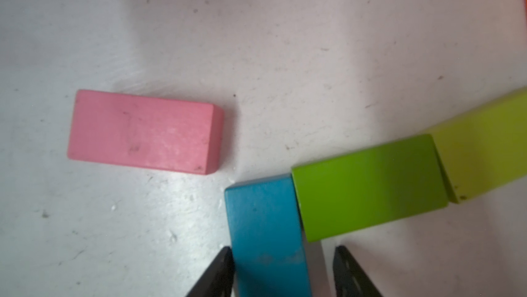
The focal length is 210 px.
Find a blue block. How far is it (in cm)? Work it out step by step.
Location: (262, 208)
Edges: (234, 259), (303, 249)
Size in pixels = sqrt((303 - 234)^2 + (259 - 249)^2) = 70 px
Actual size ≈ 2.8 cm
Distance from the camera = focal length * actual size / size in pixels = 210 * 2.8 / 70 = 8.4 cm
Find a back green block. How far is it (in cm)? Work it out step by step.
Location: (373, 186)
Edges: (299, 205), (440, 169)
Size in pixels = sqrt((440 - 299)^2 + (205 - 169)^2) = 146 px
Actual size ≈ 6.0 cm
Distance from the camera = focal length * actual size / size in pixels = 210 * 6.0 / 146 = 8.6 cm
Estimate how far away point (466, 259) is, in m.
0.10
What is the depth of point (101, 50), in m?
0.10
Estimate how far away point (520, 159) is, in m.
0.09
